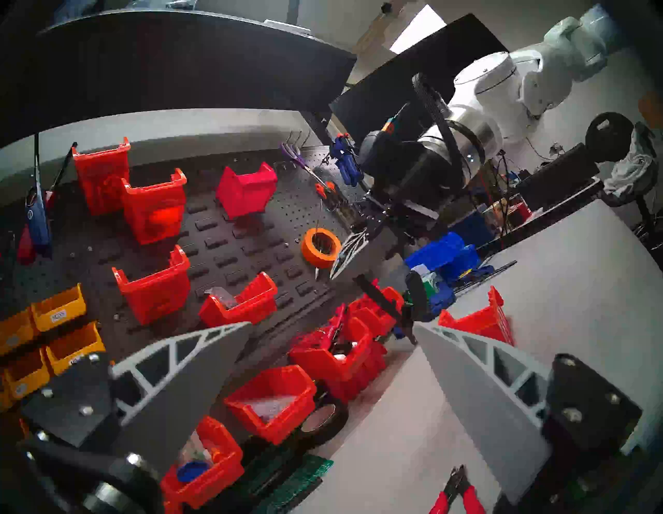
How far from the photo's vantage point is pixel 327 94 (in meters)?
0.978

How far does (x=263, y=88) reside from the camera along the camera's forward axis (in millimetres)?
773

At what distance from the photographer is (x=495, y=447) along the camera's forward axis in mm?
59

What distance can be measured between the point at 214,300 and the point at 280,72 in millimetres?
761

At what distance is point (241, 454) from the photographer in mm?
282

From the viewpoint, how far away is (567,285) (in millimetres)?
377

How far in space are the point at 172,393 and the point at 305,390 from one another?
0.359 metres

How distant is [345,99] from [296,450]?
0.951 meters

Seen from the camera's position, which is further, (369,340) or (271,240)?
(271,240)

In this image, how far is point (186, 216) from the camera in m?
0.566

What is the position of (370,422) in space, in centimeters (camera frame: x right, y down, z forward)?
(6.7, 27.5, 39.9)

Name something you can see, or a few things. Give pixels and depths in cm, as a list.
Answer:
- cutters [458,493]: 18.3 cm

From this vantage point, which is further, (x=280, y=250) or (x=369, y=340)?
(x=280, y=250)

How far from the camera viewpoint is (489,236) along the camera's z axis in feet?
3.350

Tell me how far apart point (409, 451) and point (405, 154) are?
349mm

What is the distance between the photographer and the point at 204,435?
13.45 inches

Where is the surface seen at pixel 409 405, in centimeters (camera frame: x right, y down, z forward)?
(12.5, 23.6, 38.1)

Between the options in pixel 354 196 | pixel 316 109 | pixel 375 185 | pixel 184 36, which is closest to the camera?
pixel 375 185
